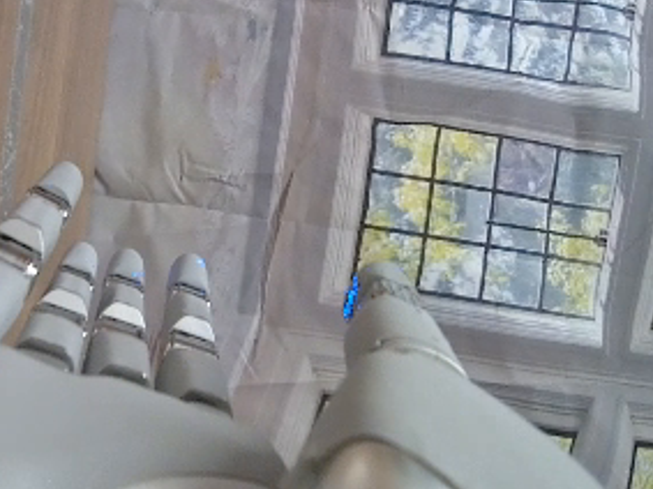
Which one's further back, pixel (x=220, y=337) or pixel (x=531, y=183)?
pixel (x=531, y=183)
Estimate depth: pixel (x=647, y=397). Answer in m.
about 0.672m
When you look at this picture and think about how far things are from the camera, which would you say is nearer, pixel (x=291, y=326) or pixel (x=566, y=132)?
pixel (x=291, y=326)
